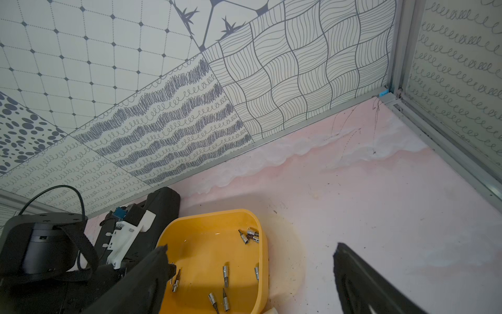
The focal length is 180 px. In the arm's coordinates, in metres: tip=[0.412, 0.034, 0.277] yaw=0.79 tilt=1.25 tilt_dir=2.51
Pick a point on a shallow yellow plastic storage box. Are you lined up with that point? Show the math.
Shallow yellow plastic storage box: pixel (203, 240)
Spot straight below the gripper: (319, 303)
Offset right in the image ≈ -0.230 m
Offset up in the image ≈ 0.113 m
Image right, in the arm's axes = (cos(yaw), sin(yaw)) = (cos(0.79), sin(0.79)) = (0.704, 0.710)
Image up, in the arm's axes = (-sin(yaw), cos(yaw)) = (-0.710, 0.704)
Move = offset right × image right + offset up × image up = -0.230 × (0.704, 0.710) + 0.113 × (-0.710, 0.704) = (-0.242, -0.084) m
New position = tip + move = (0.412, 0.034) + (-0.242, -0.084) = (0.170, -0.050) m
Distance to move = √((-0.242)² + (-0.084)²) = 0.256 m
Lined up (within 0.02 m)? 0.256 ≥ 0.02, so no
